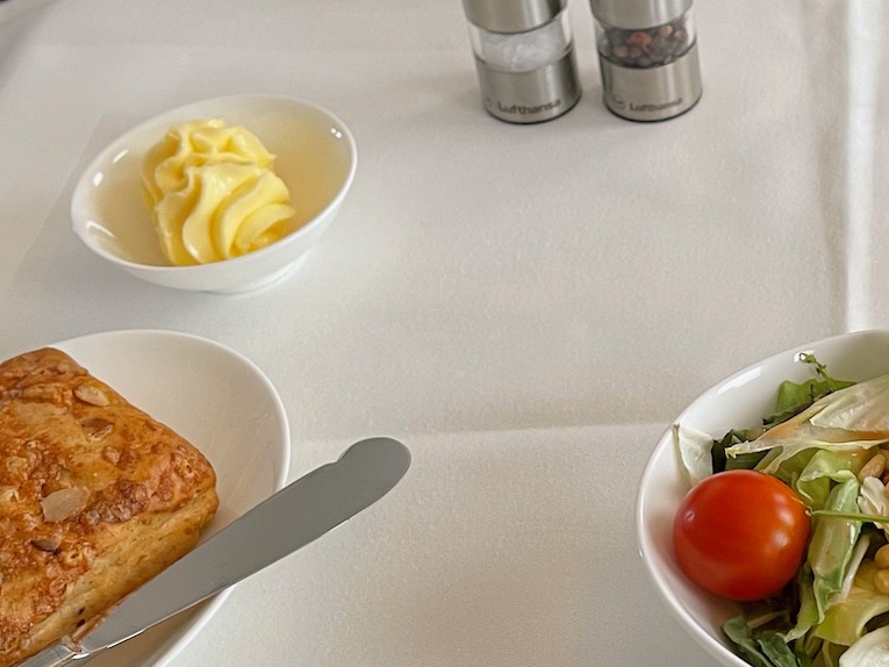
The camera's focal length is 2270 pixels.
For the white salad bowl seen at (865, 359) and the small white butter dish seen at (298, 166), whose distance to the camera is larger? Answer: The small white butter dish.
Quick one: depth of the butter knife seen at (51, 666)? Answer: Roughly 0.467 metres.
Now find how far the butter knife seen at (51, 666) is from the small white butter dish seen at (298, 166). Answer: Roughly 0.182 metres.
What size is the small white butter dish seen at (298, 166) along its longest edge? Answer: Roughly 0.077 metres.
